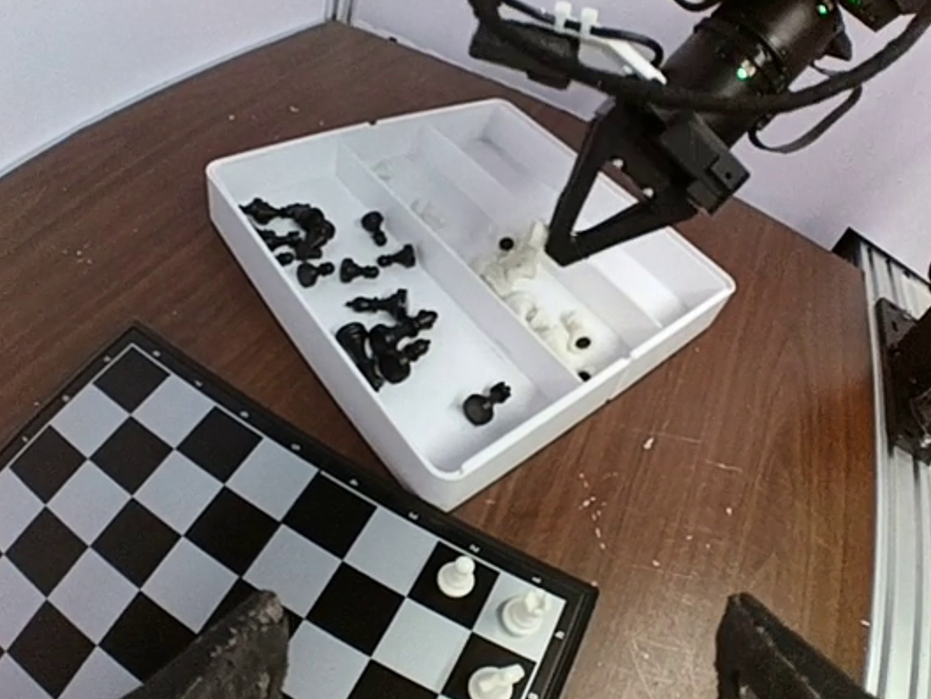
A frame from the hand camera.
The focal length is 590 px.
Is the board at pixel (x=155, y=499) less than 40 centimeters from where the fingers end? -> Yes.
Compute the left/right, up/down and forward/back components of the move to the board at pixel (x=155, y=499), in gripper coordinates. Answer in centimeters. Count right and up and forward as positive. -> -15.6, -7.9, 11.1
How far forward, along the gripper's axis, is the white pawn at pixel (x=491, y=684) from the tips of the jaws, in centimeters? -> 6.2
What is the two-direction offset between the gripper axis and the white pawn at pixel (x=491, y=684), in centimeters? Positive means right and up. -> -0.4, -12.3
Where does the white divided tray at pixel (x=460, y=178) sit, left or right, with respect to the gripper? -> left
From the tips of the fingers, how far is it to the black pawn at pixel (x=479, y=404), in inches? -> 8.6
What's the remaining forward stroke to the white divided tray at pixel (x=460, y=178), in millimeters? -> 399
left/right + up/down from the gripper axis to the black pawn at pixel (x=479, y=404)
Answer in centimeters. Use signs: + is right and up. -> -1.3, -8.0
